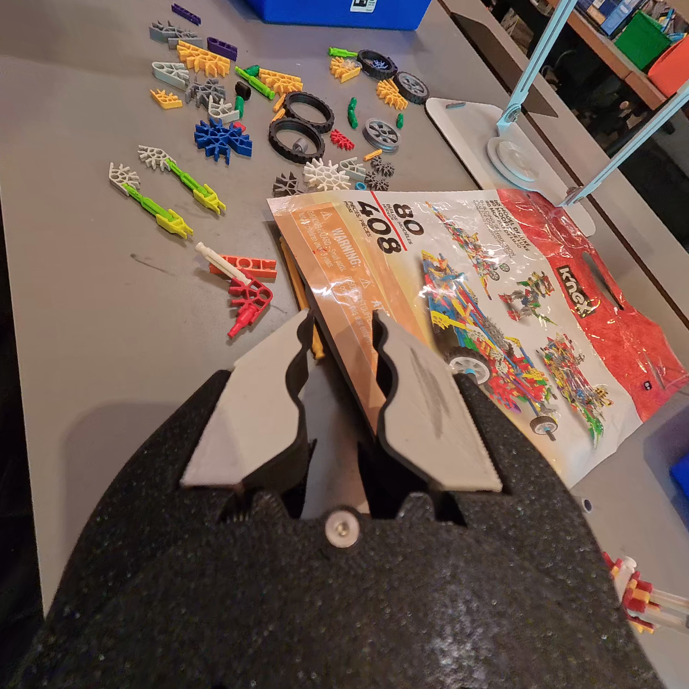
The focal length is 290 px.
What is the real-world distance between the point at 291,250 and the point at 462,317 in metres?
0.128

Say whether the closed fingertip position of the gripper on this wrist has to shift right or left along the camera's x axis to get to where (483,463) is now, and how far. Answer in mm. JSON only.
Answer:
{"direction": "right", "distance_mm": 32}

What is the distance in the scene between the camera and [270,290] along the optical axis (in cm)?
17.0

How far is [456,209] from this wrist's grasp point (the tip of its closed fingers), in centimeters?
18.6

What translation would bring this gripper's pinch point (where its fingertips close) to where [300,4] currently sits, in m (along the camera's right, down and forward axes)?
(-0.046, -0.330, 0.141)

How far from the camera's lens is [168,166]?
18.2 cm

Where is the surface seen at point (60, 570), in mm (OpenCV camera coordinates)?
(-102, 81, 104)

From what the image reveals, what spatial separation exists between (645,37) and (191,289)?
210.9cm

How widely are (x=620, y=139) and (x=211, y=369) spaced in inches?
62.90

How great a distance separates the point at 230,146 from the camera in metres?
0.211

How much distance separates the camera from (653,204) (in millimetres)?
1026

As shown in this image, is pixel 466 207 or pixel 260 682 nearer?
pixel 260 682

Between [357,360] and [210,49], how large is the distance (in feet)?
0.975

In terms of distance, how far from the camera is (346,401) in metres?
0.166

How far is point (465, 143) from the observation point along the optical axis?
0.331 metres

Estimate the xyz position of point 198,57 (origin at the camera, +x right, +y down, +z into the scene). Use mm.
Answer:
(-115, -225, 227)

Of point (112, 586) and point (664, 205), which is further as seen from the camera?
point (664, 205)

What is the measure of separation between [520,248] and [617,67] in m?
1.713

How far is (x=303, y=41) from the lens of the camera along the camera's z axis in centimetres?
30.3

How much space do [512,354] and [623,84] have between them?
6.245ft

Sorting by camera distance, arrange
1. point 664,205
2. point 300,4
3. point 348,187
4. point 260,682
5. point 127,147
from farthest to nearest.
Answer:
point 664,205
point 300,4
point 348,187
point 127,147
point 260,682

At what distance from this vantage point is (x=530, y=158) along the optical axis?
0.354 meters

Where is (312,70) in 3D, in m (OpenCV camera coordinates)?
(-0.032, -0.273, 0.288)

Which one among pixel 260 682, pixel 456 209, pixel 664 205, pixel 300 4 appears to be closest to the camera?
pixel 260 682

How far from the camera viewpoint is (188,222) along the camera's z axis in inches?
6.95

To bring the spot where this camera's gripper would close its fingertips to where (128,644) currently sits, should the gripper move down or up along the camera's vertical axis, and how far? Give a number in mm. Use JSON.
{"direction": "down", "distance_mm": 55}
